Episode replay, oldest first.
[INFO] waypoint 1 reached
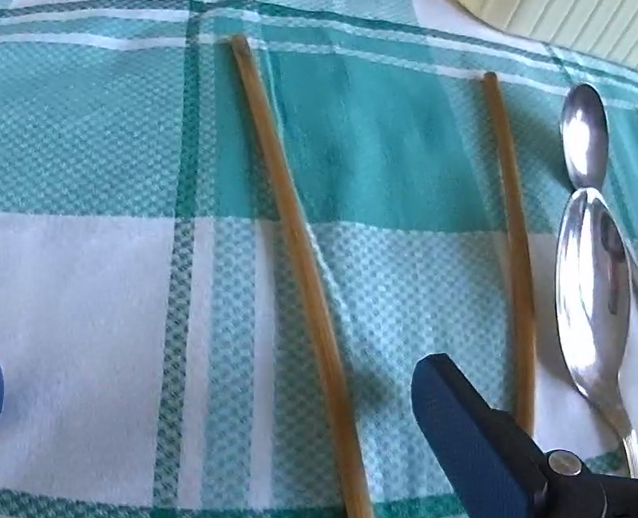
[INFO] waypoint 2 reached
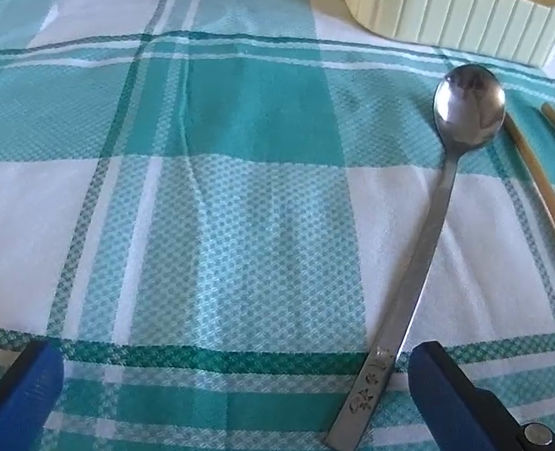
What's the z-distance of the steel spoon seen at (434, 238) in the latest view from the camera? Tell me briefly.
0.146 meters.

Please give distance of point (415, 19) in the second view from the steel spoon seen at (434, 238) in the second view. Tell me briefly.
Somewhere around 0.147 meters.

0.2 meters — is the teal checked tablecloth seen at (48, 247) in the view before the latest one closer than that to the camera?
Yes

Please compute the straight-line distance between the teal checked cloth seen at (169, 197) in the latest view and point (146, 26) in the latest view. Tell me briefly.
Looks like 0.133 meters.

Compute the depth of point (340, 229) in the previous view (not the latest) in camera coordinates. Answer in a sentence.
It's roughly 0.140 meters from the lens.

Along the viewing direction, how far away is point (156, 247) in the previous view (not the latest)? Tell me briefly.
0.124 meters or so.

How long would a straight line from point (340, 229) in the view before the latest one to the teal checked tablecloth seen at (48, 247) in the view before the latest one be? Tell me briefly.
About 0.081 meters, straight-line.

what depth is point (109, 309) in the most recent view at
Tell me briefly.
Maybe 0.119 meters.

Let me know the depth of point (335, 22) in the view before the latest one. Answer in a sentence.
Its depth is about 0.181 meters.

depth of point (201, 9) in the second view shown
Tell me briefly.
Approximately 0.233 meters.

